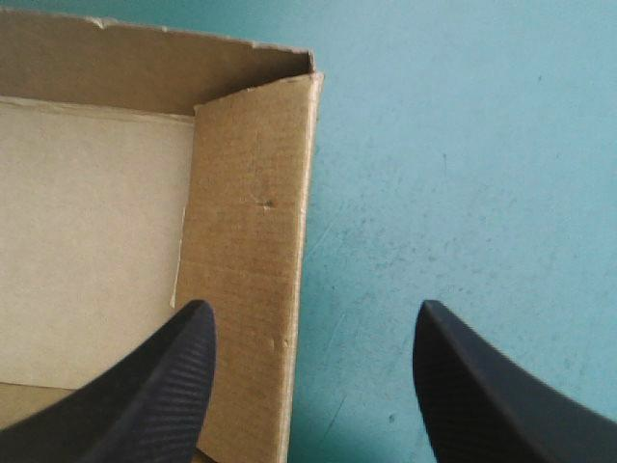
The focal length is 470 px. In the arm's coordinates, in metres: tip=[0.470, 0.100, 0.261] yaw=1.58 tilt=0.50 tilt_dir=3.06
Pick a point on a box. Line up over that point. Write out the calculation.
Box: pixel (157, 144)
Going straight down, the gripper lands at: (293, 297)
Gap right in the picture ≈ -0.088 m
Gap up in the picture ≈ 0.094 m
Picture right, in the arm's axes = (cos(yaw), sin(yaw)) = (cos(1.58), sin(1.58)) = (-0.009, 1.000)
Picture up, in the arm's axes = (-sin(yaw), cos(yaw)) = (-1.000, -0.009)
Move = gap right × picture right + gap up × picture up = -0.088 × (-0.009, 1.000) + 0.094 × (-1.000, -0.009) = (-0.093, -0.089) m
Target = tip + move = (0.470, 0.100) + (-0.093, -0.089) = (0.377, 0.011) m
Length of the move = √((-0.093)² + (-0.089)²) = 0.129 m
Lined up before moving (within 0.02 m)? 0.129 ≥ 0.02, so no
